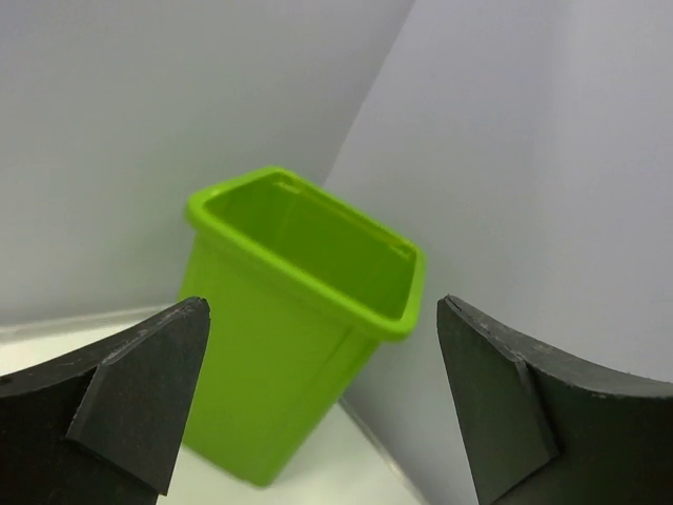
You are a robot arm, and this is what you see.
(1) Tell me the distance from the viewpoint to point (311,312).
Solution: Approximately 45.4 cm.
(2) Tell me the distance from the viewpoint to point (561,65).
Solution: Approximately 61.4 cm.
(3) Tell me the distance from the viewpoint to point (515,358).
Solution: Approximately 8.7 cm.
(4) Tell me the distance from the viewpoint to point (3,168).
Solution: Approximately 51.4 cm.
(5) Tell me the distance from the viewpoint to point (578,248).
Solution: Approximately 60.8 cm.
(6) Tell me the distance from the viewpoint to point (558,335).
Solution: Approximately 62.9 cm.
